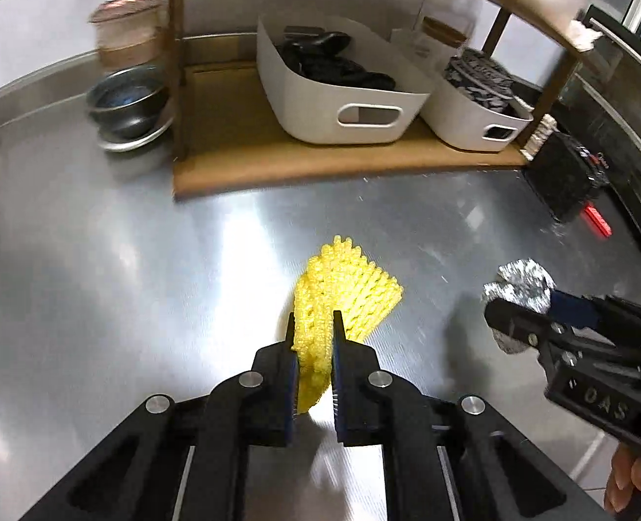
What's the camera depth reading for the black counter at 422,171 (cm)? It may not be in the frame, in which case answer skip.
skip
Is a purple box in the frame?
Nope.
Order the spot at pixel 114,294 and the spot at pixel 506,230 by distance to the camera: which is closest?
Looking at the spot at pixel 114,294 and the spot at pixel 506,230, the camera sits closer to the spot at pixel 114,294.
